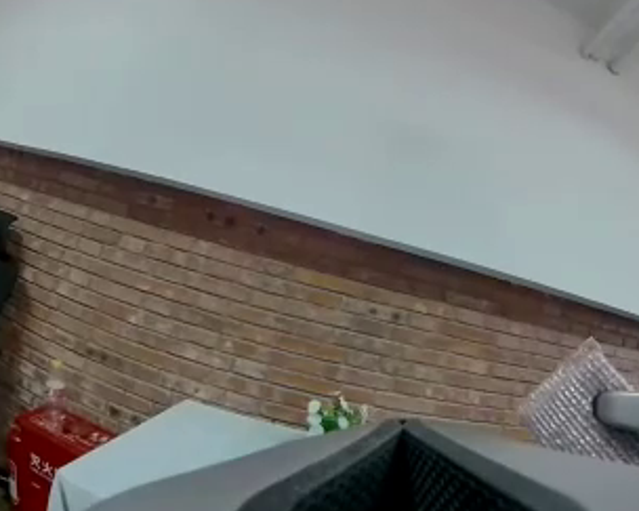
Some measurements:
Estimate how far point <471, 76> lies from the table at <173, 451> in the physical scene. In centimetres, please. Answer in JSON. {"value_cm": 155.4}
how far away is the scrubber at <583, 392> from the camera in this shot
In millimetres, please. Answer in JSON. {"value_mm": 167}
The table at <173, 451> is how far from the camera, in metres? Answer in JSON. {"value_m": 0.649}
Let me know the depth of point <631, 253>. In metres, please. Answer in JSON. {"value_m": 0.935}
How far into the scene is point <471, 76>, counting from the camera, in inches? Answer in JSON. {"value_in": 42.5}
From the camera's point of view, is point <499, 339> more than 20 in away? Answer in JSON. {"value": true}
